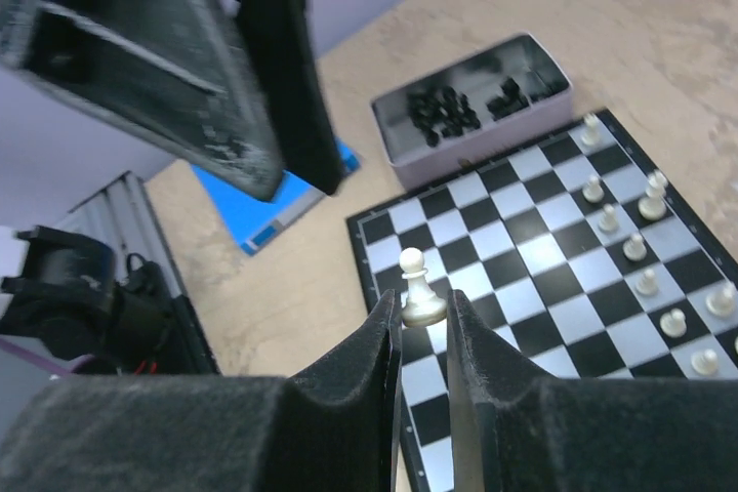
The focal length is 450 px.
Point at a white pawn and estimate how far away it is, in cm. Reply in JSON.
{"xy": [422, 312], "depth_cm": 13.7}
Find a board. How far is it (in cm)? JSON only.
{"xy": [501, 220], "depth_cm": 40.2}
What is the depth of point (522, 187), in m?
0.414
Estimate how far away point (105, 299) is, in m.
0.363
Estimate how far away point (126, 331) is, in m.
0.403
